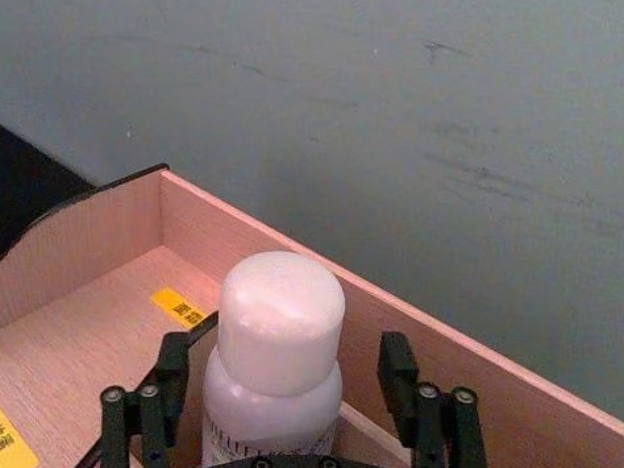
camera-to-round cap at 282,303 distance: 14 cm
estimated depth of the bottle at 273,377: 14 cm
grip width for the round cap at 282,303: 3 cm
